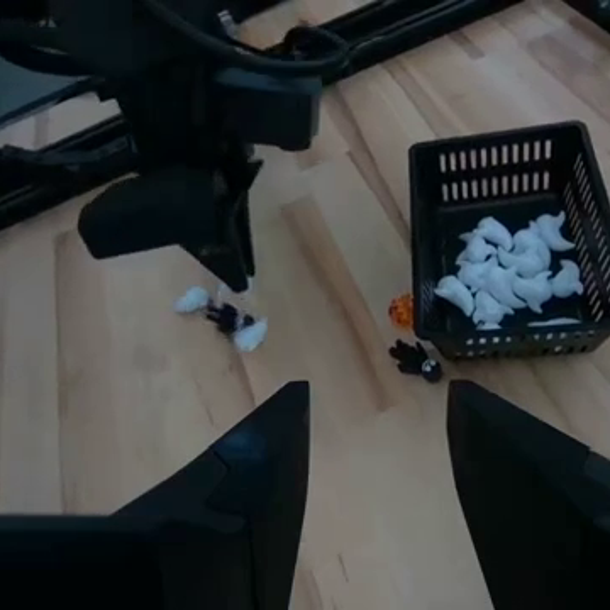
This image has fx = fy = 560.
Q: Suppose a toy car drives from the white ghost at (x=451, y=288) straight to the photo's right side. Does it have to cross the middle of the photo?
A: No
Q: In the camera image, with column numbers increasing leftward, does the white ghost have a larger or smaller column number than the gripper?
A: Smaller
